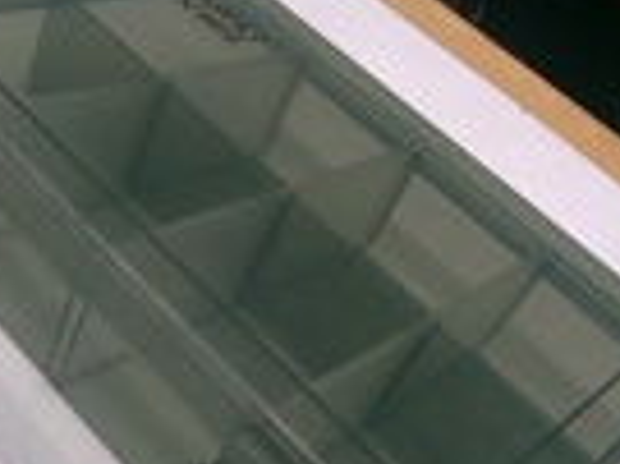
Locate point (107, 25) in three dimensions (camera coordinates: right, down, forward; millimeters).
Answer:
(-59, -60, 292)

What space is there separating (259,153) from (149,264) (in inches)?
5.37

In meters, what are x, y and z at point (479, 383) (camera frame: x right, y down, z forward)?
(0.038, 0.035, 0.230)

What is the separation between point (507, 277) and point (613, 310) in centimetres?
3.1

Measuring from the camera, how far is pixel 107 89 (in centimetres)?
25.2

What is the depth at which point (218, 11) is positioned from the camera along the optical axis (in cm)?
30.8

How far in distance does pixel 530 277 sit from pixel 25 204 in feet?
0.439

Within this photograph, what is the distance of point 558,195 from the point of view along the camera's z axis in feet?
1.358

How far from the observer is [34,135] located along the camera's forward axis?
0.219 meters

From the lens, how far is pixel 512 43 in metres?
2.069

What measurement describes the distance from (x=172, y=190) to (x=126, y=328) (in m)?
0.081

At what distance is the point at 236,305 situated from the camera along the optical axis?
0.268 meters

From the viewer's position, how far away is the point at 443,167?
0.295 meters

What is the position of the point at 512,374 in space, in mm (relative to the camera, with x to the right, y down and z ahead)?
(46, 33, 235)

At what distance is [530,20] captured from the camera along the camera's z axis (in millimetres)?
2040

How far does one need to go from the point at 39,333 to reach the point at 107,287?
0.108 feet

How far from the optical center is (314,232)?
26.1 cm
